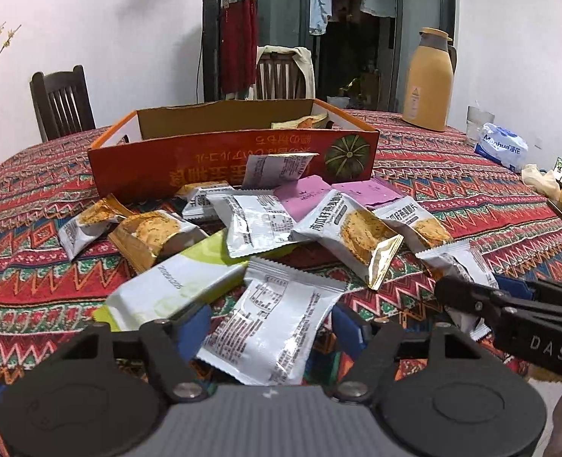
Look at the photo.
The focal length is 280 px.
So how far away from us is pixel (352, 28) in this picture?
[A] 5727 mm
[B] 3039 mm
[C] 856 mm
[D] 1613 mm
B
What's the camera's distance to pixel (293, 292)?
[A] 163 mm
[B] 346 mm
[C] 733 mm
A
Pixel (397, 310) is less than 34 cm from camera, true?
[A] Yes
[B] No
A
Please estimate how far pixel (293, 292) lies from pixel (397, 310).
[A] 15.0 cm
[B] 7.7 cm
B
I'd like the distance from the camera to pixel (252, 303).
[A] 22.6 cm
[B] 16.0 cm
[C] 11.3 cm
B
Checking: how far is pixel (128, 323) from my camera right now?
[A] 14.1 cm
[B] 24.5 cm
A
